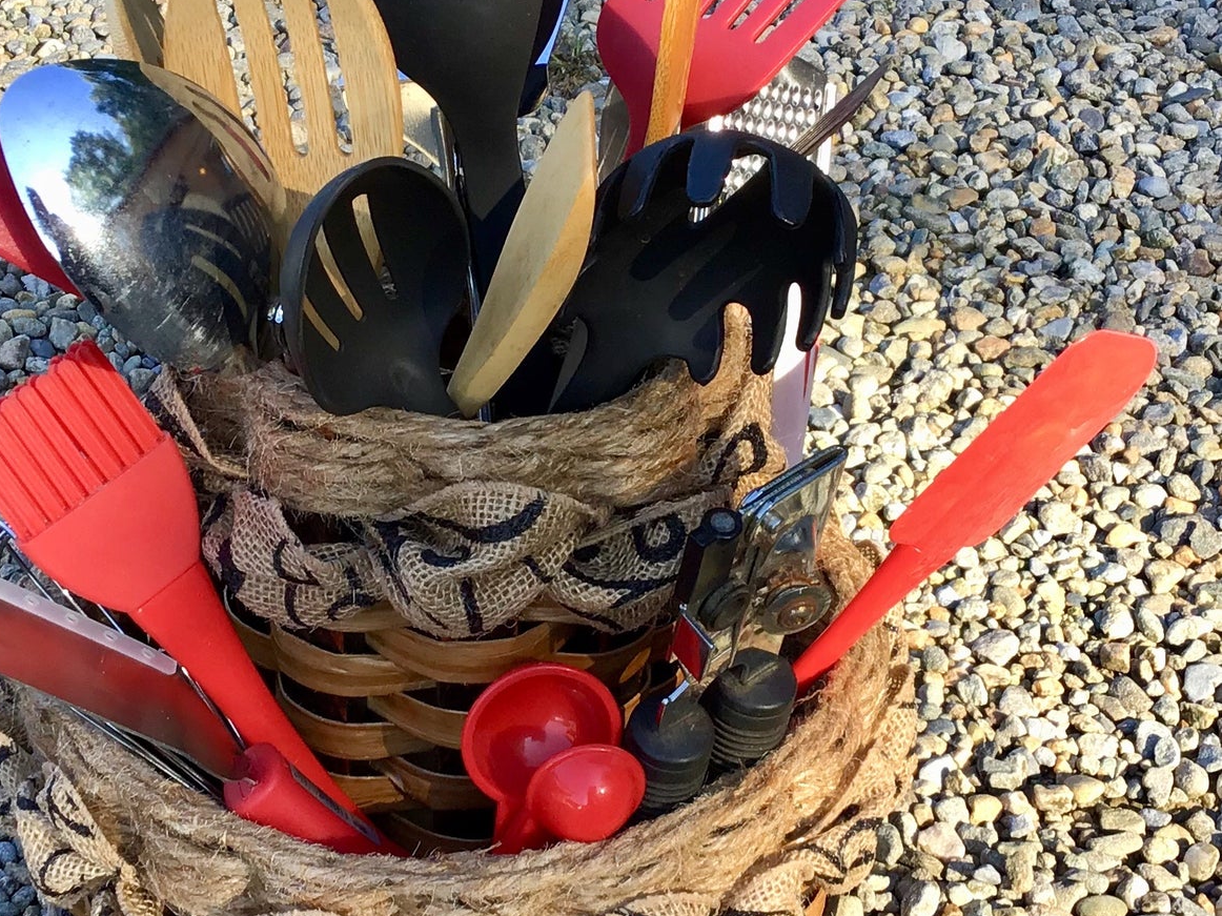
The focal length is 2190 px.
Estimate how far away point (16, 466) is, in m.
0.597
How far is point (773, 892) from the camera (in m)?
0.644
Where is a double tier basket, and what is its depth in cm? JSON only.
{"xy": [389, 697], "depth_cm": 66.3}
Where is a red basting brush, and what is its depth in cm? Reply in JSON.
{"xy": [119, 527], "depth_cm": 61.1}
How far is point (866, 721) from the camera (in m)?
0.665
